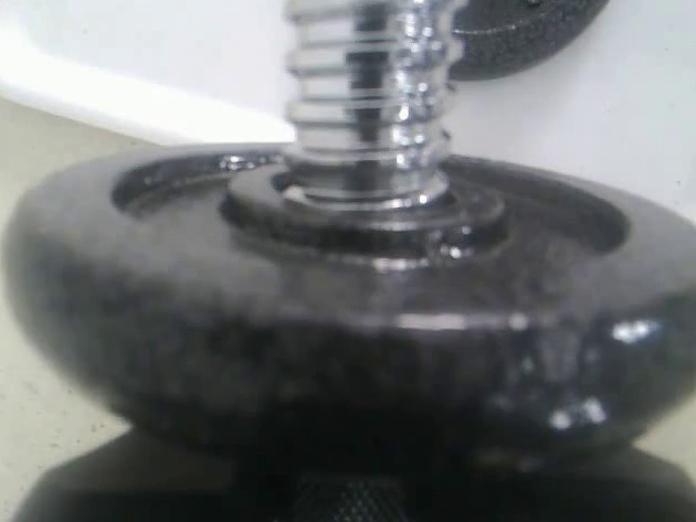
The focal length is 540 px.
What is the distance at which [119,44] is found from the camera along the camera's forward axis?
19.0 centimetres

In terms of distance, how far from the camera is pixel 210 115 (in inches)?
7.32

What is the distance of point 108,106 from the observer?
0.619 ft

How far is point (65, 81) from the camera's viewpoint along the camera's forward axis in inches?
7.48

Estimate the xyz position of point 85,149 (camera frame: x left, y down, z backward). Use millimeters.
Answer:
(93, -39, -191)

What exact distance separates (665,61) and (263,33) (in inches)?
5.23

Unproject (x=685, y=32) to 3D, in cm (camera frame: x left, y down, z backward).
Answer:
(-10.9, -7.4, -17.5)

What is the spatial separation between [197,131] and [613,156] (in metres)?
0.137

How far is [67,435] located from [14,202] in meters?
0.084

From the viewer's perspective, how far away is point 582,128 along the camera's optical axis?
175 mm

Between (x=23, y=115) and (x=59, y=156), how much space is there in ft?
0.065

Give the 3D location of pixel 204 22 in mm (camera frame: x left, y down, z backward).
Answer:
(50, -84, -188)

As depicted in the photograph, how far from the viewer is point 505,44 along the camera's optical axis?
0.557ft

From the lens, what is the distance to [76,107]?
0.621 ft

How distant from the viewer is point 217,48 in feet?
0.614

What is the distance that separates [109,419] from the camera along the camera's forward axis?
0.188 m

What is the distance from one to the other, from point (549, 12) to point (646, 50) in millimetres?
36
